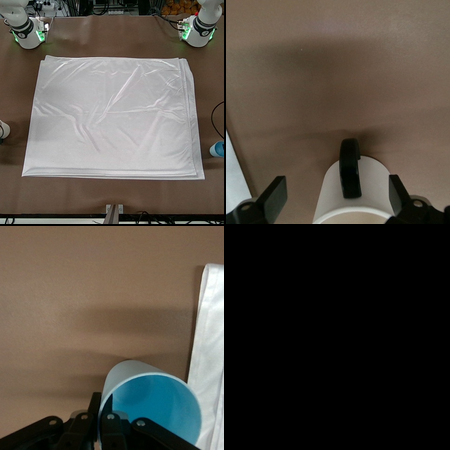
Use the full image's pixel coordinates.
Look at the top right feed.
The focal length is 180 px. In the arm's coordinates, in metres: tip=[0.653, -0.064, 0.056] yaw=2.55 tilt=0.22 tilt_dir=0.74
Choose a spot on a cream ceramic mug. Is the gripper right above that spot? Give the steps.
Cream ceramic mug: pixel (353, 193)
Spot straight below the gripper: (338, 178)
Error right in the image ≈ 0.014 m
Error up in the image ≈ -0.003 m
Image right, in the arm's axes = (cos(yaw), sin(yaw)) = (cos(2.55), sin(2.55)) = (-0.830, 0.558)
Image up, in the arm's axes = (-sin(yaw), cos(yaw)) = (-0.558, -0.830)
Move = error right × image right + error up × image up = 0.014 × (-0.830, 0.558) + (-0.003) × (-0.558, -0.830) = (-0.010, 0.010) m
New position = tip + move = (0.653, -0.064) + (-0.010, 0.010) = (0.643, -0.054) m
Distance to move = √((-0.010)² + 0.010²) = 0.014 m
Lined up (within 0.02 m)? 0.014 < 0.02, so yes
